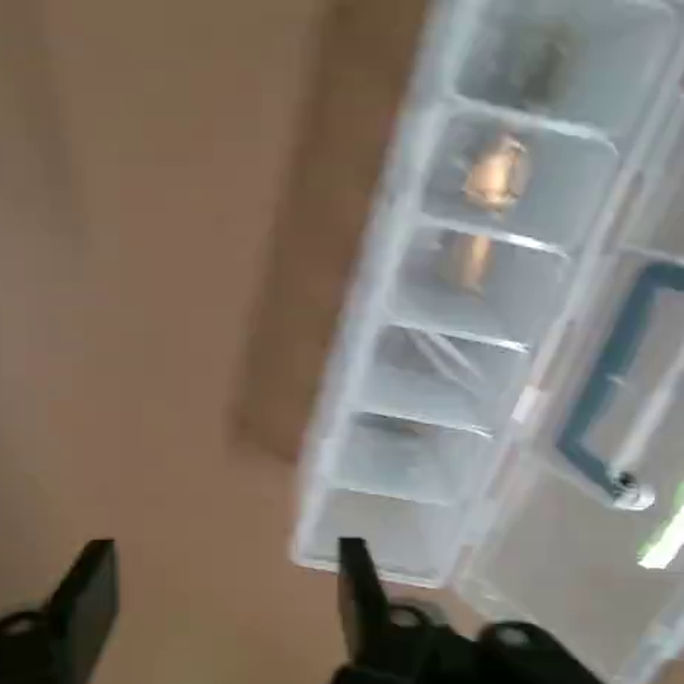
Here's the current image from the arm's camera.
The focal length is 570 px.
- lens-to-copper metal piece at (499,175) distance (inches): 14.2
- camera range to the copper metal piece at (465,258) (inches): 15.1
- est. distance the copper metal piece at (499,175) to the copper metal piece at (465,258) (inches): 2.2
